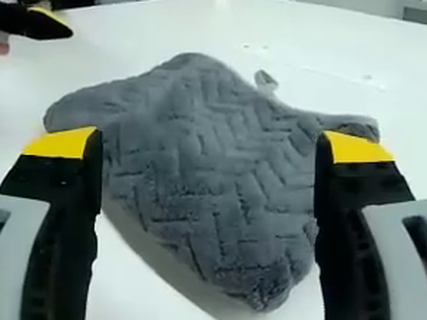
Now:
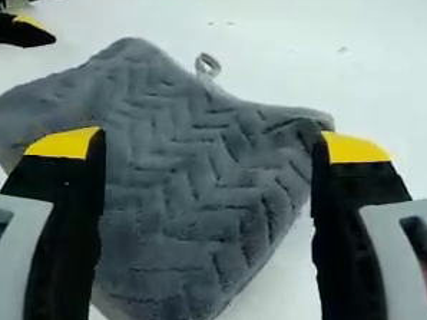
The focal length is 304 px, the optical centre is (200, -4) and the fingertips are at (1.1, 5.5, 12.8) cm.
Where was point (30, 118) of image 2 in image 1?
[97, 119]
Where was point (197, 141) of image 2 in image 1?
[269, 141]
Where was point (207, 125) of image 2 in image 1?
[274, 129]
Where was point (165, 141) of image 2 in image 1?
[242, 141]
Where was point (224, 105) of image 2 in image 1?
[285, 113]
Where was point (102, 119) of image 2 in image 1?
[186, 119]
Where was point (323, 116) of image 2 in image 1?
[371, 121]
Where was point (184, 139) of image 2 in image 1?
[257, 140]
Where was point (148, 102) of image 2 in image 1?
[221, 108]
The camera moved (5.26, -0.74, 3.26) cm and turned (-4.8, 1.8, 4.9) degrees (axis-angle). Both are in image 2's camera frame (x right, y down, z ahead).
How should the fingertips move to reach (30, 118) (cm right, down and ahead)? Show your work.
Match in image 1: (97, 119)
Lens distortion: too large to triangulate
Depth by eye ≈ 19.1 cm
Right of the camera ≈ -12.9 cm
Down from the camera ≈ 9.2 cm
From the fingertips = (right, down, depth) − fingertips = (-12.9, 9.2, 19.1) − (1.1, 5.5, 12.8) = (-14.0, 3.7, 6.3) cm
Between the fingers? no
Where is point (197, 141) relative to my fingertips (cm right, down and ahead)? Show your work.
Match in image 1: (269, 141)
Lens distortion: too large to triangulate
Depth by eye ≈ 17.0 cm
Right of the camera ≈ -0.2 cm
Down from the camera ≈ 8.8 cm
From the fingertips = (right, down, depth) − fingertips = (-0.2, 8.8, 17.0) − (1.1, 5.5, 12.8) = (-1.3, 3.3, 4.2) cm
Between the fingers? no
